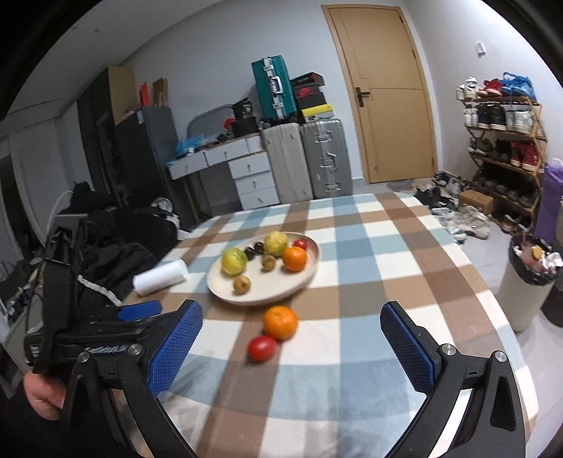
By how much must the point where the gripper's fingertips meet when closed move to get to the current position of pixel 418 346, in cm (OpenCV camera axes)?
(4.9, 0.4, -6.1)

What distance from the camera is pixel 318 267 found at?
356 mm

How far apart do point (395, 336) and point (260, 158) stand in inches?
72.31

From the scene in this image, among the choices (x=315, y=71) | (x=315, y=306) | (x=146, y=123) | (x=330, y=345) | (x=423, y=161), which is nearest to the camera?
(x=330, y=345)

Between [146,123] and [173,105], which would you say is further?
[173,105]

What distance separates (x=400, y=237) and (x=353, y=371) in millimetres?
277

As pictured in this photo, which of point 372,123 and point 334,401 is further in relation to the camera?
point 372,123

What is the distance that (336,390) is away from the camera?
16.8 cm

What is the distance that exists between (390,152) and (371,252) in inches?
87.58

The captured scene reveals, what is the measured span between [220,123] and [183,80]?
0.823 m

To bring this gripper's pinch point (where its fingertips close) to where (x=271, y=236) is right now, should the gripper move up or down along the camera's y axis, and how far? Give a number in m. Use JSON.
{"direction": "up", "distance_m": 0.049}

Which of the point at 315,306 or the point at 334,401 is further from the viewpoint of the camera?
the point at 315,306

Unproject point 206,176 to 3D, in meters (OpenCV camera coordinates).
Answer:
(-0.957, -0.761, 2.229)

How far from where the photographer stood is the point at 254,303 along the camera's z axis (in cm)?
28.1

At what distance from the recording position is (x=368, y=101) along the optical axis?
1.821 meters

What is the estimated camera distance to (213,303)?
1.084ft

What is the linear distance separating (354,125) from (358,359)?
7.629ft

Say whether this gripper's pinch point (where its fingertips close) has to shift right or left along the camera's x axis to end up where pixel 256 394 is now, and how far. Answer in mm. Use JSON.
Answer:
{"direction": "left", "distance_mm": 36}

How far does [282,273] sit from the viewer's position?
1.174ft

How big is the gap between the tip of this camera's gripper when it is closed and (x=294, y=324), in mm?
118

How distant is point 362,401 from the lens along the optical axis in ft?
0.492

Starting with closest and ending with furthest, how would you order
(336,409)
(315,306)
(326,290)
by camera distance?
1. (336,409)
2. (315,306)
3. (326,290)

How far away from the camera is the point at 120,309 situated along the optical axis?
7.01 inches

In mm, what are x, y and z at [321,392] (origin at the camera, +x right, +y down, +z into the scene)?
(29, 142, 170)

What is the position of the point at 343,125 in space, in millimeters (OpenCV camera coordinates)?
(551, -1244, 1988)

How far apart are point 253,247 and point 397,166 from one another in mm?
2321

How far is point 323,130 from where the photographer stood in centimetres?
155.9
